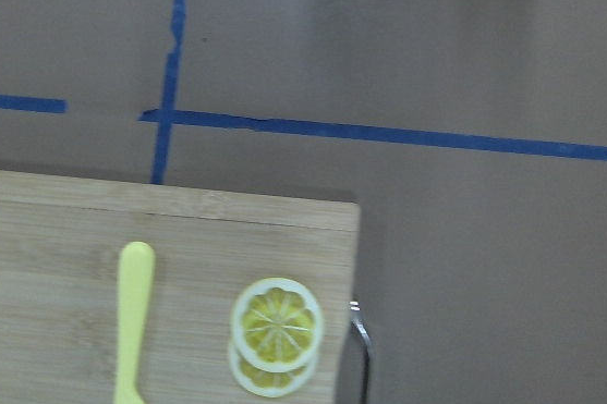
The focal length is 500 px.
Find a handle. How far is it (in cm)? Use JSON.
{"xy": [136, 261], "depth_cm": 32.1}
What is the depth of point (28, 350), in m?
0.324
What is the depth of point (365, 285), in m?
0.338
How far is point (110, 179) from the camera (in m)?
0.347
